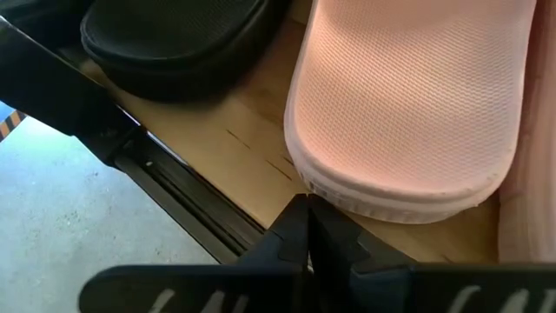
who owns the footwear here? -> can't tell who owns it just from the photo.
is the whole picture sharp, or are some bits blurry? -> it's a bit soft overall, and some parts look blurry.
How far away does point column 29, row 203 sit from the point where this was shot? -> Approx. 45.8 in.
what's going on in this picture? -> it's a close-up of pink and black rubbery slides or similar footwear on a wooden surface, with dark gripper parts at the bottom and a pale floor off to the left.
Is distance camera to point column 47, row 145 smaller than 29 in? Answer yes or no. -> No.
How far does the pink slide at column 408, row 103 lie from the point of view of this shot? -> Approx. 3.7 in.
